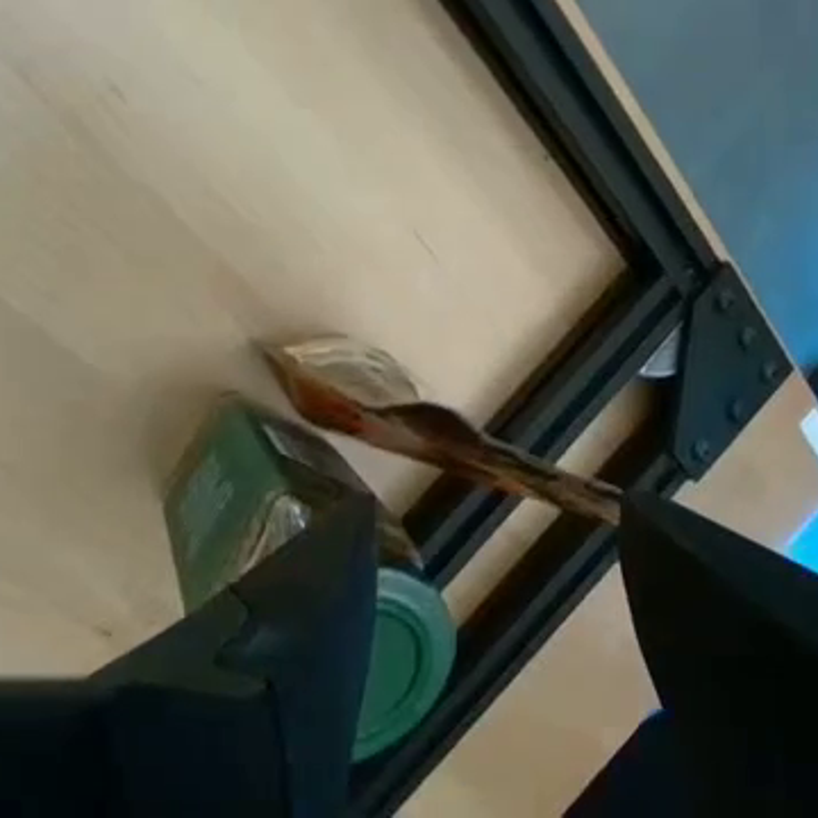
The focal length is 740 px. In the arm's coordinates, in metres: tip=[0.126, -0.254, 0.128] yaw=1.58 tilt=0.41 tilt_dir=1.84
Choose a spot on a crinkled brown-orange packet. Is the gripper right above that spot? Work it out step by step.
Crinkled brown-orange packet: at (387, 405)
Going straight down, the gripper lands at: (299, 374)
Gap right in the picture ≈ 0.017 m
Gap up in the picture ≈ -0.005 m
Picture right, in the arm's axes = (cos(yaw), sin(yaw)) = (cos(1.58), sin(1.58)) = (-0.009, 1.000)
Picture up, in the arm's axes = (-sin(yaw), cos(yaw)) = (-1.000, -0.009)
Move = gap right · picture right + gap up · picture up = 0.017 · (-0.009, 1.000) + (-0.005) · (-1.000, -0.009) = (0.005, 0.017) m
New position = tip + move = (0.126, -0.254) + (0.005, 0.017) = (0.131, -0.237) m
Length of the move = √(0.005² + 0.017²) = 0.018 m
Lined up (within 0.02 m)? 0.018 < 0.02, so yes
